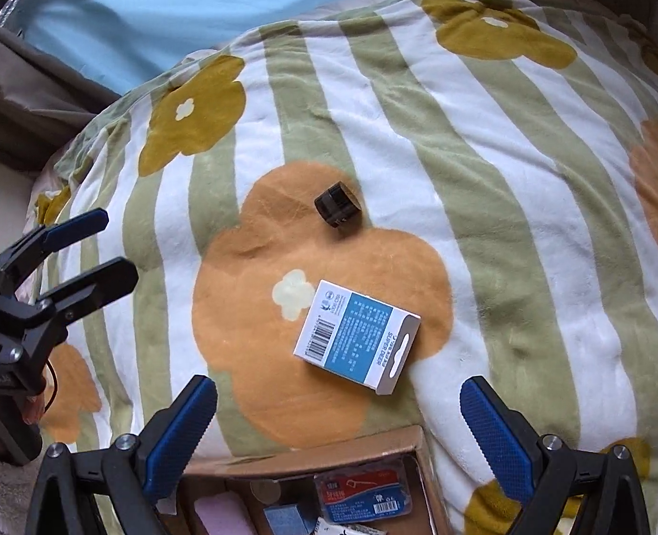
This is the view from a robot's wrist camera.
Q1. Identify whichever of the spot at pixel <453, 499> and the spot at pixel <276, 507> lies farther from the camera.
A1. the spot at pixel <276, 507>

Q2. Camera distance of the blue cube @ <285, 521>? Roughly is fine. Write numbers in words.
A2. seven inches

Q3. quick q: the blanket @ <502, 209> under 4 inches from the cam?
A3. nope

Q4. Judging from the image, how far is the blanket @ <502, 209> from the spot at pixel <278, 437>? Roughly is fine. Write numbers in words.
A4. eleven inches

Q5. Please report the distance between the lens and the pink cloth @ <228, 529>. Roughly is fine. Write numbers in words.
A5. eight inches

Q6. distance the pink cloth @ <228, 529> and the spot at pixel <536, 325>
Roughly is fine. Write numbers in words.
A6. fourteen inches

